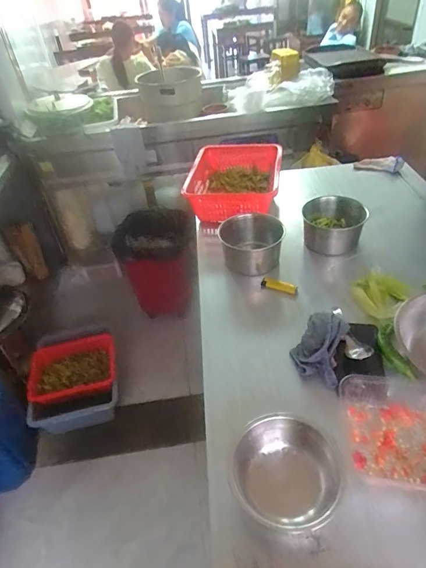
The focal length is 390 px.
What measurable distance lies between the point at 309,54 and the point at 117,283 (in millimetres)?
1490

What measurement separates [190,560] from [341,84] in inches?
75.00

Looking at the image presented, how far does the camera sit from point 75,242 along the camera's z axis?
192.4 cm

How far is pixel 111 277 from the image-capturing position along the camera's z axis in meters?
1.937

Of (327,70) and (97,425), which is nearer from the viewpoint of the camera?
(97,425)

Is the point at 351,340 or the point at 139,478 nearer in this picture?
the point at 351,340

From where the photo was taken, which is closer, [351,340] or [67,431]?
[351,340]

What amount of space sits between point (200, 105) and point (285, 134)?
39.3 centimetres

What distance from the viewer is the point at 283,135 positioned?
1.673 meters

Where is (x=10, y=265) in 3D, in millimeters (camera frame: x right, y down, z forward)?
(-880, -82, 1693)

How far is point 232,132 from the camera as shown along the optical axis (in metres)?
1.607

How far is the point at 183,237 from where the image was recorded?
179.5 cm

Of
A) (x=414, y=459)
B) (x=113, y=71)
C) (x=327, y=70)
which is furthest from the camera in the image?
(x=113, y=71)

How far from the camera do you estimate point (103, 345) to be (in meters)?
1.596

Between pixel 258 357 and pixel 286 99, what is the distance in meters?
1.428

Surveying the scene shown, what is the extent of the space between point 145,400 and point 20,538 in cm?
58.4

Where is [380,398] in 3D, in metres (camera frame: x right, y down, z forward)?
(0.268, 0.183, 0.624)

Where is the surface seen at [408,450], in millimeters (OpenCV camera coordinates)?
(281, 238, 559)

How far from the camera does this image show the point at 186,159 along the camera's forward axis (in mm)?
1629

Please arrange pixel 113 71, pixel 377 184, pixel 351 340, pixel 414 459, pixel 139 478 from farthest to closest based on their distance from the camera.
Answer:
pixel 113 71
pixel 139 478
pixel 377 184
pixel 351 340
pixel 414 459

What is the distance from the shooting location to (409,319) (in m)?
0.698

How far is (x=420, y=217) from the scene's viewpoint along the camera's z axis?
111.8 centimetres

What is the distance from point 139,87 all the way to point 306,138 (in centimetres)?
72.0
